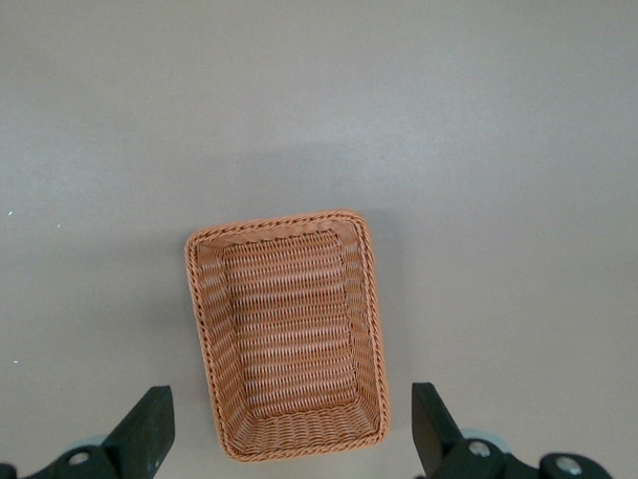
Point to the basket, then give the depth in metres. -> (209, 336), 0.535 meters
